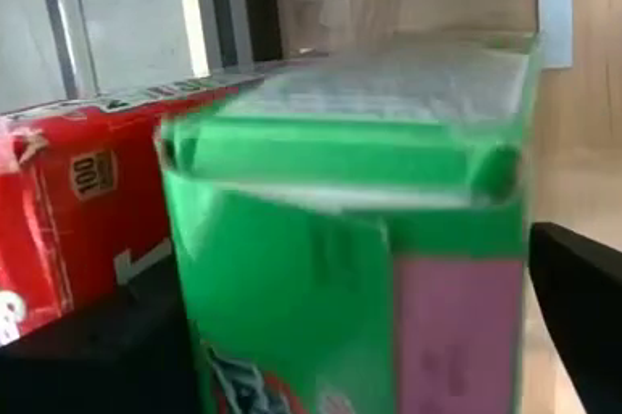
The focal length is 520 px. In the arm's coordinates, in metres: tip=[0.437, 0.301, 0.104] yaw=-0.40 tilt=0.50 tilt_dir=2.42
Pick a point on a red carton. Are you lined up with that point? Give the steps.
Red carton: at (4, 226)
Going straight down, the gripper lands at: (394, 240)
Error right in the image ≈ -0.030 m
Error up in the image ≈ 0.018 m
Image right, in the arm's axes = (cos(yaw), sin(yaw)) = (cos(-0.40), sin(-0.40)) = (0.921, -0.389)
Image up, in the arm's axes = (-sin(yaw), cos(yaw)) = (0.389, 0.921)
Move = error right × image right + error up × image up = -0.030 × (0.921, -0.389) + 0.018 × (0.389, 0.921) = (-0.021, 0.028) m
New position = tip + move = (0.437, 0.301) + (-0.021, 0.028) = (0.416, 0.329) m
Distance to move = √((-0.021)² + 0.028²) = 0.035 m
Lined up (within 0.02 m)? 0.035 ≥ 0.02, so no
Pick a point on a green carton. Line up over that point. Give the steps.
Green carton: at (358, 256)
Going straight down, the gripper lands at: (394, 240)
Error right in the image ≈ 0.017 m, ignoring height (the point only appears left of the landing spot because of the viewpoint)
Error up in the image ≈ 0.019 m, ignoring height (the point only appears below the landing spot because of the viewpoint)
Image right, in the arm's axes = (cos(yaw), sin(yaw)) = (cos(-0.40), sin(-0.40)) = (0.921, -0.389)
Image up, in the arm's axes = (-sin(yaw), cos(yaw)) = (0.389, 0.921)
Move = error right × image right + error up × image up = 0.017 × (0.921, -0.389) + 0.019 × (0.389, 0.921) = (0.023, 0.011) m
New position = tip + move = (0.437, 0.301) + (0.023, 0.011) = (0.460, 0.312) m
Distance to move = √(0.023² + 0.011²) = 0.025 m
Lined up to begin with (within 0.02 m)? 0.025 ≥ 0.02, so no
